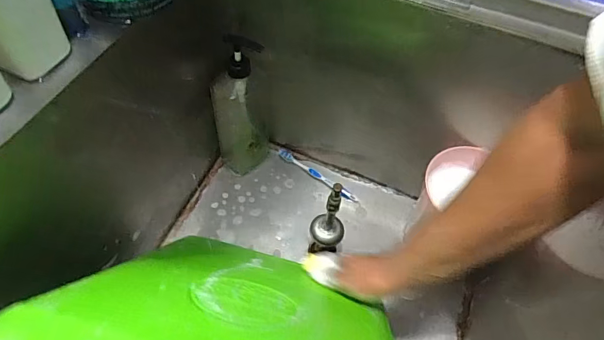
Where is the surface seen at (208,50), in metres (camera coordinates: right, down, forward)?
(-0.147, -0.189, 0.645)

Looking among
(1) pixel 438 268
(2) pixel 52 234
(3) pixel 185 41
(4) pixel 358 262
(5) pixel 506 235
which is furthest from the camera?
(2) pixel 52 234

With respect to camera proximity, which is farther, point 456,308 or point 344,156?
point 344,156

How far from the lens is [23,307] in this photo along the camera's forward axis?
0.294 meters

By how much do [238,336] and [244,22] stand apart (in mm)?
458

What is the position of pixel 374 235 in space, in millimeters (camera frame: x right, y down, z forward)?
(134, 121, 759)

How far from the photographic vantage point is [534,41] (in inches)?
18.87

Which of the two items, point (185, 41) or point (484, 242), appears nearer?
point (484, 242)

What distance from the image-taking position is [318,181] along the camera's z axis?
2.667 ft

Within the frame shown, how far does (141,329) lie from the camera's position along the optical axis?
293 mm

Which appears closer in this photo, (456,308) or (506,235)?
(506,235)

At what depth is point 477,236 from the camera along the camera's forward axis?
391mm

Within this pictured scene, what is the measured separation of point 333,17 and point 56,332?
0.484 metres

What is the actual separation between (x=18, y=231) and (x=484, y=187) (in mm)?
746

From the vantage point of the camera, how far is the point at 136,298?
34.1 cm

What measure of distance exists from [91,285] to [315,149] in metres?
0.554

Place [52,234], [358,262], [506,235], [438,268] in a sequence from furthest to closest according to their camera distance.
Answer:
[52,234]
[358,262]
[438,268]
[506,235]

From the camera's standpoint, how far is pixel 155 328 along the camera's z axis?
298 mm

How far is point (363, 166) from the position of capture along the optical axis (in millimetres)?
826

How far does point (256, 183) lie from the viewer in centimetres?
80.5

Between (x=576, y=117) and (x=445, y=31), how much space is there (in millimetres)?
236

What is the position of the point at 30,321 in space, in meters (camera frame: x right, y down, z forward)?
(-0.186, 0.104, 0.280)

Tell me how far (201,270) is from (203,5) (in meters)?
0.369
